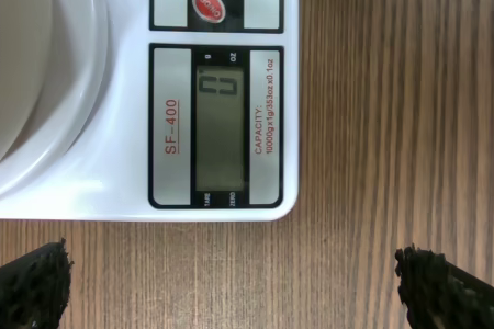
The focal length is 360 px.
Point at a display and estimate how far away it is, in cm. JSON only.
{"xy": [219, 79], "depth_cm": 14.8}
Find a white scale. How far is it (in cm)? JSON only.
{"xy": [158, 139], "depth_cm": 14.6}
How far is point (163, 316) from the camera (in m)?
0.168
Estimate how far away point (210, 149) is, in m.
0.148
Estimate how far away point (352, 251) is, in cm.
16.4
